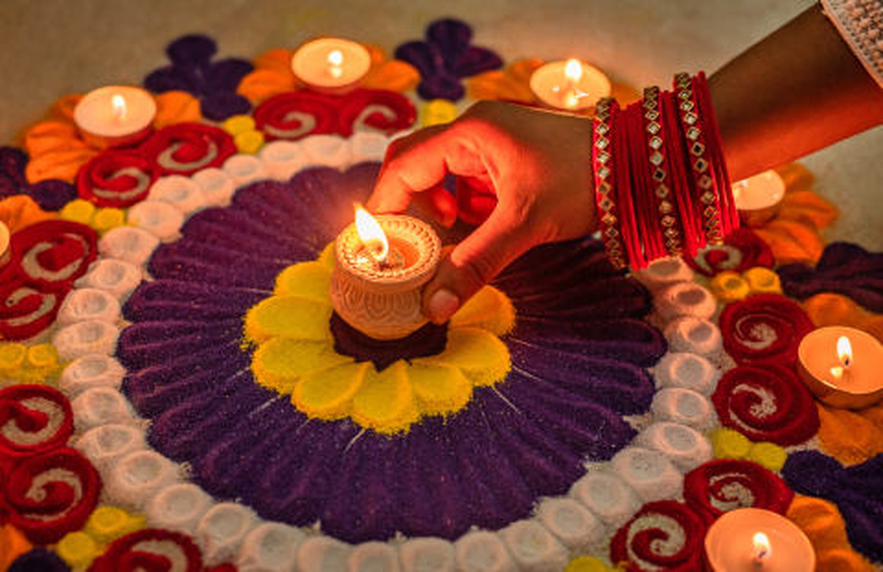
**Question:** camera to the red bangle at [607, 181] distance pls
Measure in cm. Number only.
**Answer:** 50.2

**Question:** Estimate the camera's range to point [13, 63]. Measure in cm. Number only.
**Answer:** 66.7

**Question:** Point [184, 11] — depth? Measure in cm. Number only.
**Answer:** 71.3

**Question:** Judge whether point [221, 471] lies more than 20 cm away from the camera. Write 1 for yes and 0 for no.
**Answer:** 1

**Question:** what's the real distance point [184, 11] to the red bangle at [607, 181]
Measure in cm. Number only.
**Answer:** 31.2

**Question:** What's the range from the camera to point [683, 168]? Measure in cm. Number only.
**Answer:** 50.1

